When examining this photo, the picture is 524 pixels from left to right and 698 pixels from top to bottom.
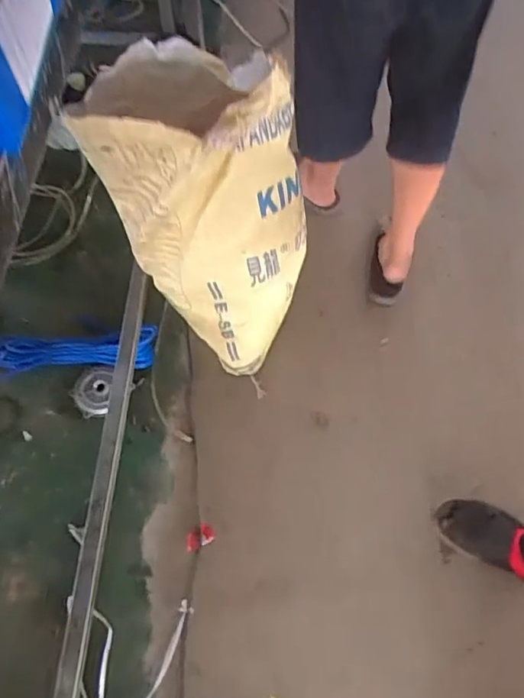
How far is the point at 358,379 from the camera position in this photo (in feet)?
4.409

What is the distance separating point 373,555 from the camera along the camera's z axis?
1.128 meters

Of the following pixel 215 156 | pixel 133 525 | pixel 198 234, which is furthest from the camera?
pixel 133 525

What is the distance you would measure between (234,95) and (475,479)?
90.9 cm

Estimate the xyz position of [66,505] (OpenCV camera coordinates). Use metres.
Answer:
(-0.410, 0.328, 1.162)

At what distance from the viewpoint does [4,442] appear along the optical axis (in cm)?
120.8

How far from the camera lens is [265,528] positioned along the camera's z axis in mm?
1138

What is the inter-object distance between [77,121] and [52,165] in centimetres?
70.0

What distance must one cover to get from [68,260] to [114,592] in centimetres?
84.6

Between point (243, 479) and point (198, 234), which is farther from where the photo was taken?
point (243, 479)

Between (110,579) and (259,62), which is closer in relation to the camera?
(259,62)

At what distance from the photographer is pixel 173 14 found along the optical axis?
6.543 feet

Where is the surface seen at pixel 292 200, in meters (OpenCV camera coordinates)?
(0.058, -0.281, 1.046)

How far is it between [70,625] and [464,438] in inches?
33.29

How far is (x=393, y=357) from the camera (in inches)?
53.91

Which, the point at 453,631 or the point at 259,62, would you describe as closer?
the point at 259,62

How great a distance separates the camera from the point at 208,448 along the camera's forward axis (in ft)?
3.920

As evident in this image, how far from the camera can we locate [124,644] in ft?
3.338

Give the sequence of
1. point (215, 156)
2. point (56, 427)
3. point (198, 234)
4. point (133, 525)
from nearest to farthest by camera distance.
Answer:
point (215, 156), point (198, 234), point (133, 525), point (56, 427)

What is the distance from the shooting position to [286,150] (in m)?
0.954

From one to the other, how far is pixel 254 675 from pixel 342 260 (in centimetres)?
89.8

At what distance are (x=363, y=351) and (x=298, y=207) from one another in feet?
1.438

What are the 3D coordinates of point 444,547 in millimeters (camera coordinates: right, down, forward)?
(364, 396, 1102)
